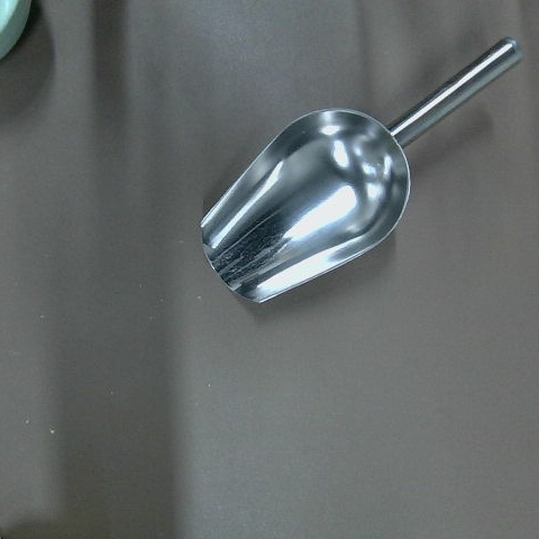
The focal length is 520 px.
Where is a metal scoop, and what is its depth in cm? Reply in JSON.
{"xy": [321, 195], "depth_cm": 35.3}
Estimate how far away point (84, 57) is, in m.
0.380
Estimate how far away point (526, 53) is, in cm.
37.4
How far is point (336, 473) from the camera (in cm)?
36.7
